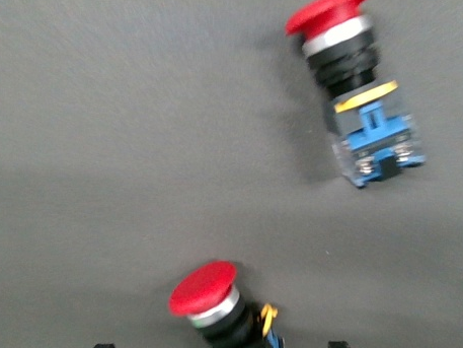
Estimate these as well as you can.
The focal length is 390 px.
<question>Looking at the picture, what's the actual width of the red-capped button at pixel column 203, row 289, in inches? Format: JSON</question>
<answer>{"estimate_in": 1.5}</answer>
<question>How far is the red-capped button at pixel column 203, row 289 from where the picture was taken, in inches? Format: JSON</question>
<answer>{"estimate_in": 7.6}</answer>
